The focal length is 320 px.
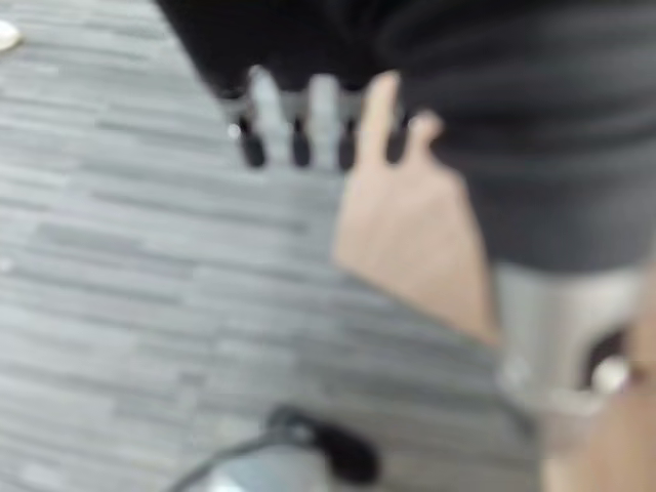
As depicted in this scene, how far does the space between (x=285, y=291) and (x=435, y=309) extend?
25.6cm

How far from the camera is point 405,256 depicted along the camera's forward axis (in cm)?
44.4

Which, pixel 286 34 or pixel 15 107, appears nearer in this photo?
pixel 286 34

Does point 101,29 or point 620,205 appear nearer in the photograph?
point 620,205

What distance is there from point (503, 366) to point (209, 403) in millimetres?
485

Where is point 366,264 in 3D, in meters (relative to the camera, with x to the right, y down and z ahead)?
(0.051, 0.001, 0.518)

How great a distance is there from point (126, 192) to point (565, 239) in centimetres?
75.1

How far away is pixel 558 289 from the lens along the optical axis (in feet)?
0.248

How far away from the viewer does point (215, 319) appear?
1.756ft

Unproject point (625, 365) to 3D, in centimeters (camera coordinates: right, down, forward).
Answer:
(8.3, 2.9, 9.1)

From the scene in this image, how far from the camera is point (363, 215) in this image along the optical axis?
413 millimetres

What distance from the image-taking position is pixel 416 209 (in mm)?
355

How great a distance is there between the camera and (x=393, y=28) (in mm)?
61

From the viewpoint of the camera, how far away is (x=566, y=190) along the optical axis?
62 millimetres

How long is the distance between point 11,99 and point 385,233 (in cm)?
96.7

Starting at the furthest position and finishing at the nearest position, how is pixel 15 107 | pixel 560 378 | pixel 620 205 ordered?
pixel 15 107
pixel 560 378
pixel 620 205

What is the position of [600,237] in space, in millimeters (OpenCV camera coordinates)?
(55, -6, 66)

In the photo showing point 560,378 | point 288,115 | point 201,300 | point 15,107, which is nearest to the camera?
point 560,378

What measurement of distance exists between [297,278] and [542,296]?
1.662ft

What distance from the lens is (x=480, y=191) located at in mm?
71

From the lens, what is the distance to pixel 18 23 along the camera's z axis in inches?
33.80

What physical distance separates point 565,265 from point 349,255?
1.481 feet

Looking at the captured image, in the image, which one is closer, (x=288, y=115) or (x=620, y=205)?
(x=620, y=205)
